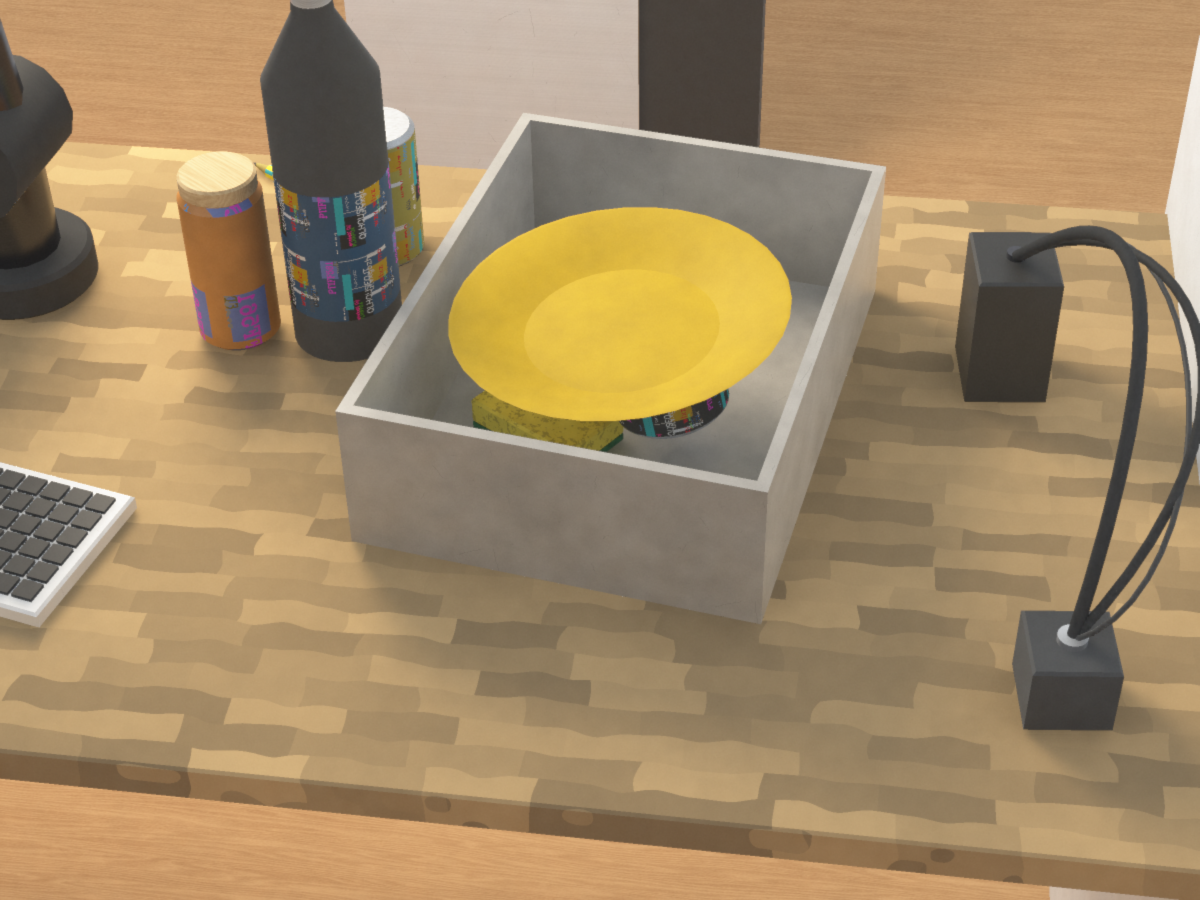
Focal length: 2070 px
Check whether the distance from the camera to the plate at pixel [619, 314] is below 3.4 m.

Yes

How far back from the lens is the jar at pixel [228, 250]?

1.58 m

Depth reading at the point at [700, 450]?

1.54 m

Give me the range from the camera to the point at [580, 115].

3.09 m

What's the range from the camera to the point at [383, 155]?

1.55 m

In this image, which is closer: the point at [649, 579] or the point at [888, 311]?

The point at [649, 579]

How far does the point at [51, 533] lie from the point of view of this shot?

1.46 m

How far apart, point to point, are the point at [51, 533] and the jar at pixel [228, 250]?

0.26 m

